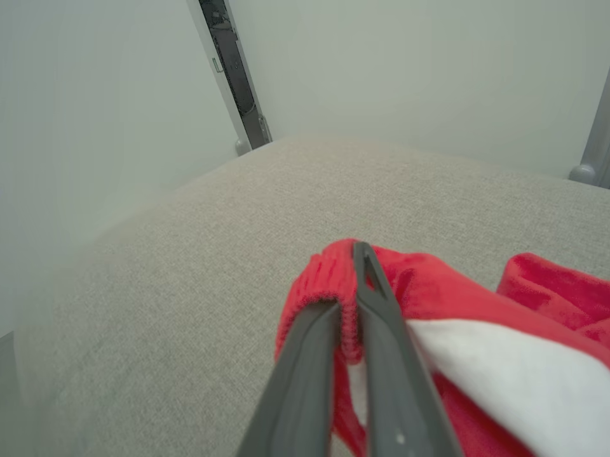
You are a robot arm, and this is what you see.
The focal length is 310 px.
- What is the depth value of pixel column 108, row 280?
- 13.4 in.
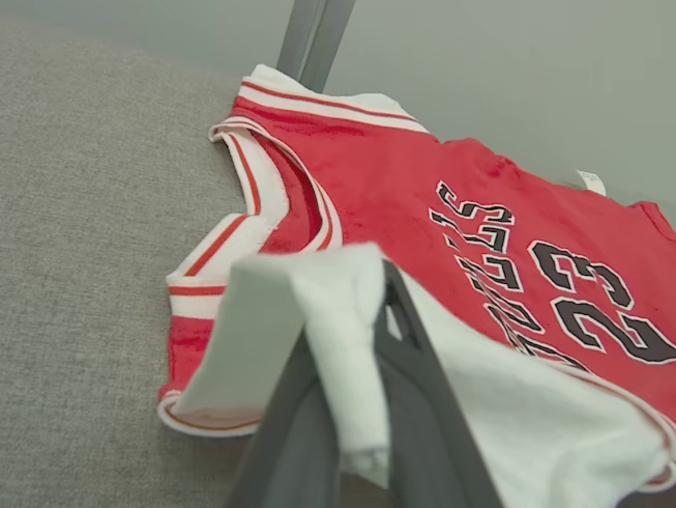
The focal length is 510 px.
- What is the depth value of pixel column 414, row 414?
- 2.8 in.
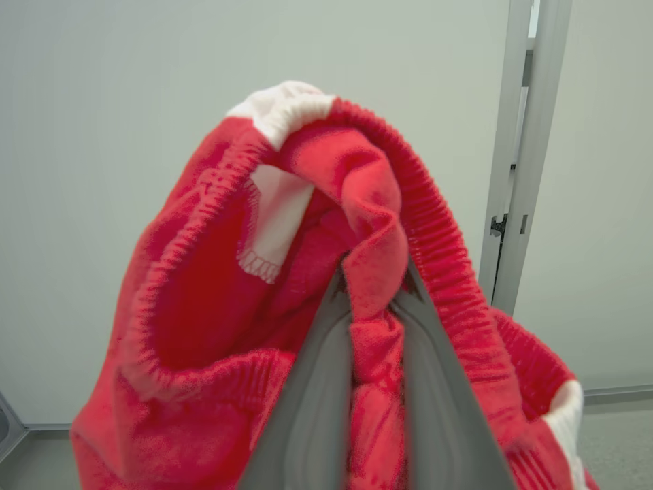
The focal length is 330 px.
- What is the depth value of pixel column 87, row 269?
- 22.8 in.
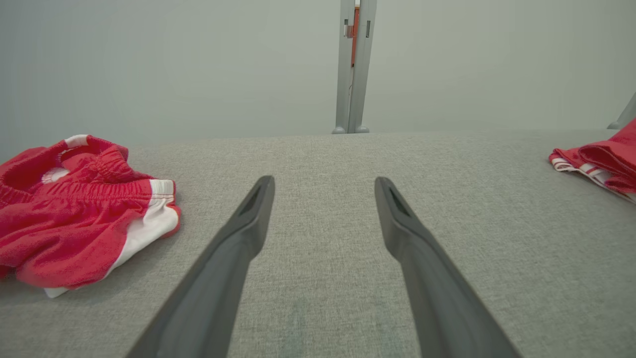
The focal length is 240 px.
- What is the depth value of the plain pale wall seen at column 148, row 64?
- 20.8 in.
